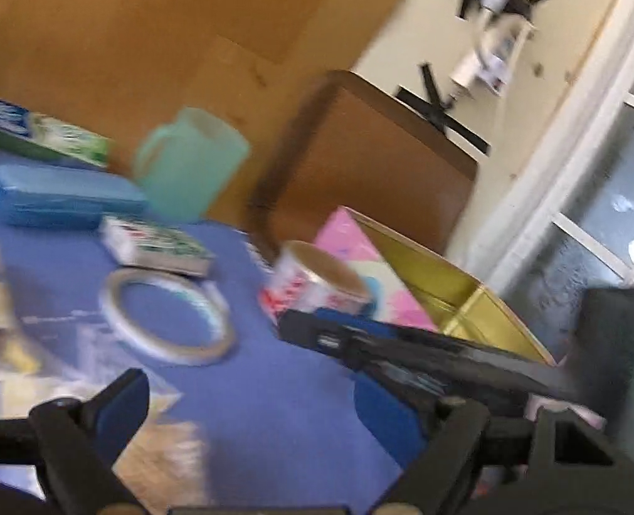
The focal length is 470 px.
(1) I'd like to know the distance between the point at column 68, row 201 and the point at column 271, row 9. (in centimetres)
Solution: Around 30.9 centimetres.
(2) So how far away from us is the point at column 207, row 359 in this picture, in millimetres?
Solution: The point at column 207, row 359 sits about 266 millimetres away.
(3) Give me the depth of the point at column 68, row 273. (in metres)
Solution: Looks like 0.259 metres.
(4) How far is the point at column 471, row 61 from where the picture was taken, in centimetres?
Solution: I'd estimate 56.6 centimetres.
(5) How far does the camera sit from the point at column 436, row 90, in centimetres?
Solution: It's 59.9 centimetres away.
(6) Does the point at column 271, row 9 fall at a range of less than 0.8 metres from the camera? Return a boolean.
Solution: True
